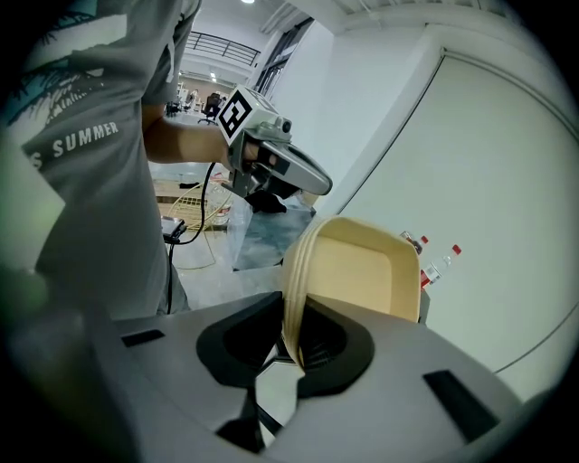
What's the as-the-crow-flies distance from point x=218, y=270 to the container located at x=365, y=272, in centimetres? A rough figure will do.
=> Estimated: 136 centimetres.
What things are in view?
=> A pale yellow container, bottles, a person in a grey T-shirt, a hand-held device with a black-and-white marker, a black cable and a clear plastic bag
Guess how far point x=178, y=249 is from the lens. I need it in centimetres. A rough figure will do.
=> Approximately 113 centimetres.
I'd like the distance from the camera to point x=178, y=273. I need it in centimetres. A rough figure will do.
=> Estimated at 99 centimetres.
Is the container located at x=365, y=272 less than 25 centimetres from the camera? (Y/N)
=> Y
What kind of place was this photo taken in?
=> Indoors, in a large white-walled room
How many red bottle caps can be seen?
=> There are two red bottle caps.
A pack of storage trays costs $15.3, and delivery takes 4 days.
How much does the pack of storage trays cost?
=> The pack of storage trays costs $15.3.
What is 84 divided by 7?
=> 12
